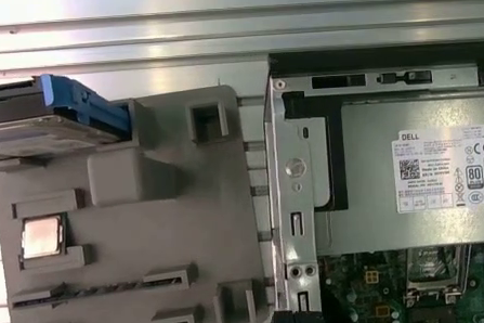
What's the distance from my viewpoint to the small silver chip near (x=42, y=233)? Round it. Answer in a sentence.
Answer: The small silver chip near (x=42, y=233) lies at roughly 14 in from the camera.
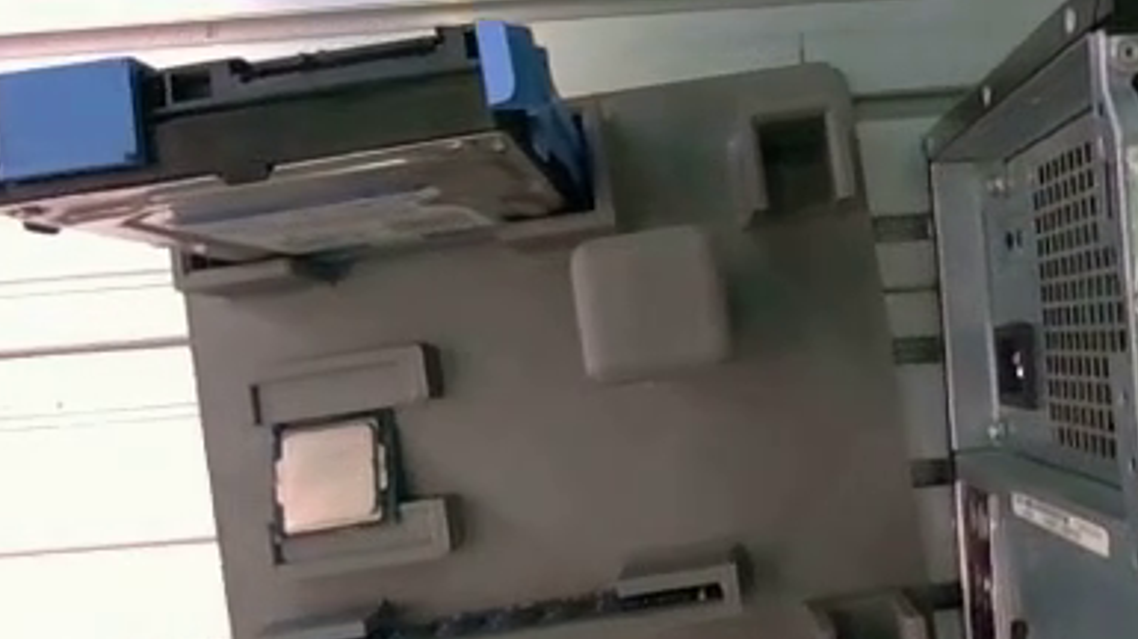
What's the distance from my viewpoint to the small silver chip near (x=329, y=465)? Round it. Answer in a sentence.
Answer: The small silver chip near (x=329, y=465) lies at roughly 14 in from the camera.
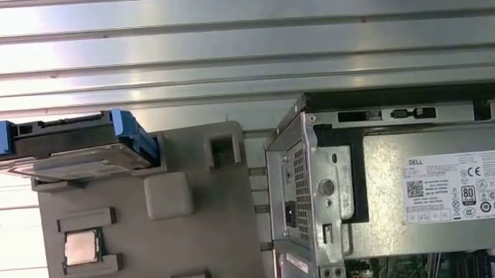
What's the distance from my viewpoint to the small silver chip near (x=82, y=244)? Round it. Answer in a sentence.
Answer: The small silver chip near (x=82, y=244) lies at roughly 14 in from the camera.
